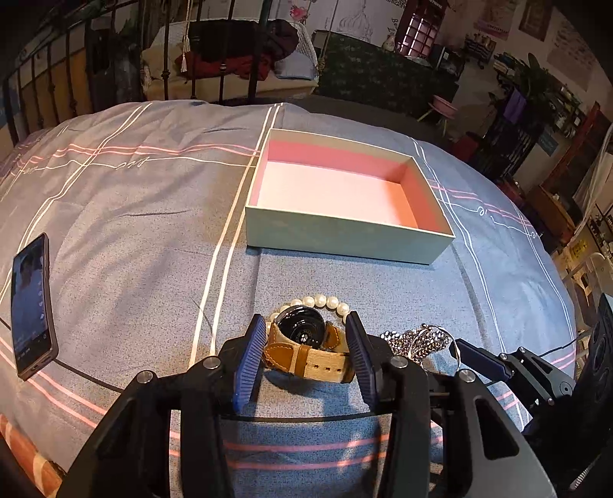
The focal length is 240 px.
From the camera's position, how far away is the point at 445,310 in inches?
8.09

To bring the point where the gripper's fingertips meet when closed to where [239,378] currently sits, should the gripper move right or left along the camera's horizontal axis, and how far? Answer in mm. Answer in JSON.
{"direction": "left", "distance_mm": 23}

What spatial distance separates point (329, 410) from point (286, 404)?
0.029 m

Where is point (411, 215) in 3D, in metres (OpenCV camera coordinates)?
(0.135, -0.054, 0.280)

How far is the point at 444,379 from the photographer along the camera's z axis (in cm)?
6.9

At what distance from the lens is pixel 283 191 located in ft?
0.869

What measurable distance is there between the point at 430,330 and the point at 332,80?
248.9 centimetres

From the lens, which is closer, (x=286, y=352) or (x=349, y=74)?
(x=286, y=352)

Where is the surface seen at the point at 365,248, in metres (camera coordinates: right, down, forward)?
(0.055, -0.009, 0.213)

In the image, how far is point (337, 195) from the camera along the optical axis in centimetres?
27.5

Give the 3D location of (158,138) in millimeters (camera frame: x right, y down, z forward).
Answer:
(-247, -199, 300)

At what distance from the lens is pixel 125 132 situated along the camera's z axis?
29.2cm

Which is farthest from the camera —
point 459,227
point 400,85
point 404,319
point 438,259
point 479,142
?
point 400,85

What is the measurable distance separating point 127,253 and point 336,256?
0.661ft

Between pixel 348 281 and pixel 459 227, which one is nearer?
pixel 348 281

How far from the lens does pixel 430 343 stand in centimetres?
17.5

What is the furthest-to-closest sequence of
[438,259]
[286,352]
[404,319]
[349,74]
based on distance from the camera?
1. [349,74]
2. [438,259]
3. [404,319]
4. [286,352]

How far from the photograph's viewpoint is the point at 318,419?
128mm

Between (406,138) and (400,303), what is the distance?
42.8 cm

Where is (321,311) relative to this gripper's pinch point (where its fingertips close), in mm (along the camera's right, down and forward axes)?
(12, 7, 51)

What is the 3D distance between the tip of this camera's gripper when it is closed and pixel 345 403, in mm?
71

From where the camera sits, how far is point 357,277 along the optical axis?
209mm

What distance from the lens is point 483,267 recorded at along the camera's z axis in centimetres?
26.0

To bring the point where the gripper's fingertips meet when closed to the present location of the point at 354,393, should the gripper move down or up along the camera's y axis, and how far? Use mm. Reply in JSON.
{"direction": "down", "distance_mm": 60}

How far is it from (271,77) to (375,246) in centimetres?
139.0

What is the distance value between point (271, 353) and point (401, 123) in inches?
103.09

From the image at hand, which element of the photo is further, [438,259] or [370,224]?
[438,259]
